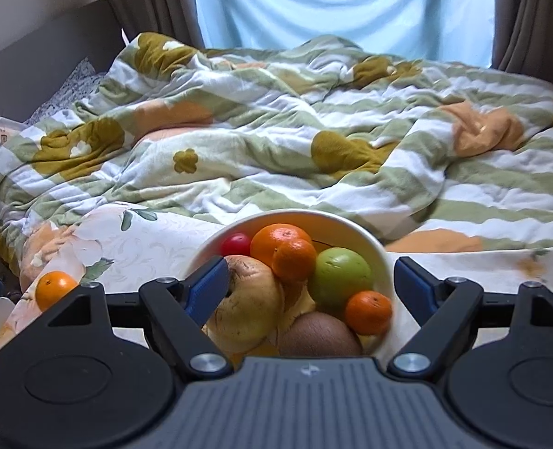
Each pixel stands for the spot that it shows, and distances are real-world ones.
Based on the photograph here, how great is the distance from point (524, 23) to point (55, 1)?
187.2cm

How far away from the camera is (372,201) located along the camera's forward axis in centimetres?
53.6

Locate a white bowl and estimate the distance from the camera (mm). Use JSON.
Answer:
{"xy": [299, 216], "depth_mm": 341}

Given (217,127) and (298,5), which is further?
(298,5)

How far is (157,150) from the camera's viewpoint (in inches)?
31.13

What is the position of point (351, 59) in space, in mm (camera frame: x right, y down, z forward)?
(238, -528, 1008)

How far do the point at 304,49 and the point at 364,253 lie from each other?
1.026 meters

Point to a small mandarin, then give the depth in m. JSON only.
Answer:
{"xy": [369, 312], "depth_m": 0.235}

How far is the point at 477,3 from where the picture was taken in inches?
37.32

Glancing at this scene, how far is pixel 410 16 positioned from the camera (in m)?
1.094

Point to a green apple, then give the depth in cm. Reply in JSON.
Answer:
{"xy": [340, 276], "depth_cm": 26.1}

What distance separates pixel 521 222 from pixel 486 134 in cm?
28.3

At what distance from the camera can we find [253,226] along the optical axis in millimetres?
346

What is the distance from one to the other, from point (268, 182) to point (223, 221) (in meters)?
0.134

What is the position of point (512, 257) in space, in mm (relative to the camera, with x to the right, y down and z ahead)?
(235, 41, 290)

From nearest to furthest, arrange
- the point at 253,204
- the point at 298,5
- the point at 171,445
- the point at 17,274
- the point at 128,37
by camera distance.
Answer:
the point at 171,445, the point at 253,204, the point at 17,274, the point at 298,5, the point at 128,37

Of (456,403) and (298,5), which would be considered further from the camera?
(298,5)

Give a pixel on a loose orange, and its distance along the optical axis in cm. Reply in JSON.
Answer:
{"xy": [55, 288], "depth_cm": 31.0}

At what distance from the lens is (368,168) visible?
0.627 meters

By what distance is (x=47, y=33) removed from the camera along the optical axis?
103.9 cm

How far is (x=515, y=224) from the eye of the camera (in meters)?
0.477
